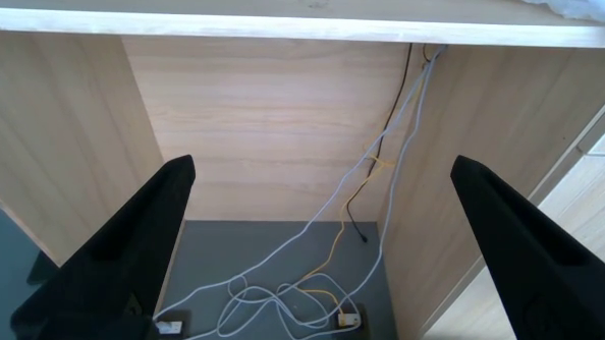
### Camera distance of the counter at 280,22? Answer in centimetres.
25 centimetres

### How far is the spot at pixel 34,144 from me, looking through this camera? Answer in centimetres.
58 centimetres

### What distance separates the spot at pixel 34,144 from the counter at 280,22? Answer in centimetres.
55 centimetres

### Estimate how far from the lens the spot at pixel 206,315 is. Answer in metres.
1.12 metres

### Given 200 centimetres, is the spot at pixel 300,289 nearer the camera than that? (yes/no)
Yes

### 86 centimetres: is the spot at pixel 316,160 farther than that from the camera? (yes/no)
Yes

